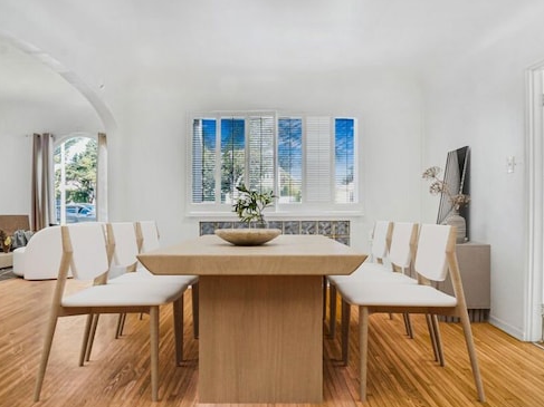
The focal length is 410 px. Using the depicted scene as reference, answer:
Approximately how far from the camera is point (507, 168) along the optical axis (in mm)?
3160

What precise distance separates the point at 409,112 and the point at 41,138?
724 centimetres

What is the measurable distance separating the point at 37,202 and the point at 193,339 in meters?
6.89

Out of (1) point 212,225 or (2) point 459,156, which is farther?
(1) point 212,225

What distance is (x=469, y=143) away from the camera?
12.4ft

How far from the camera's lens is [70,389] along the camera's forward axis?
2.06 m

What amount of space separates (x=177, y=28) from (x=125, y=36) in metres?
0.54

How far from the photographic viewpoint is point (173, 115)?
498 cm

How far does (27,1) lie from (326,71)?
2.96m

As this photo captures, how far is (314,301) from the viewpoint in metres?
1.92

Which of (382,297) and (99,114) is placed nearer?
(382,297)

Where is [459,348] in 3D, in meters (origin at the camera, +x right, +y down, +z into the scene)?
(1.25, 0.97, 2.68)

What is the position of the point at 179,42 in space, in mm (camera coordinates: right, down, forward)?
(-879, -1524, 3904)

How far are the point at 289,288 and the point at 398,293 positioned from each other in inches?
23.4

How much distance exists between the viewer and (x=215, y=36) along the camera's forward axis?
3.74m

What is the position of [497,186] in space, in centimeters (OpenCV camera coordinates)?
(185, -14, 331)

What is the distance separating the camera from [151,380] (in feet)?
6.55

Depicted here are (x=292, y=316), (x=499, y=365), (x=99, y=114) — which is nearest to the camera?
(x=292, y=316)

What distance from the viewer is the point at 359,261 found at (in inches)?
65.9

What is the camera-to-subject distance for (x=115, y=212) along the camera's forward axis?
4.75 metres

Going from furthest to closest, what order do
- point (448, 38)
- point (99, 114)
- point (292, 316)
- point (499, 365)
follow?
point (99, 114)
point (448, 38)
point (499, 365)
point (292, 316)

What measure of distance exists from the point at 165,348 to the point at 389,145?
11.6 feet

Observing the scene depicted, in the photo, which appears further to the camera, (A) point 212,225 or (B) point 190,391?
(A) point 212,225
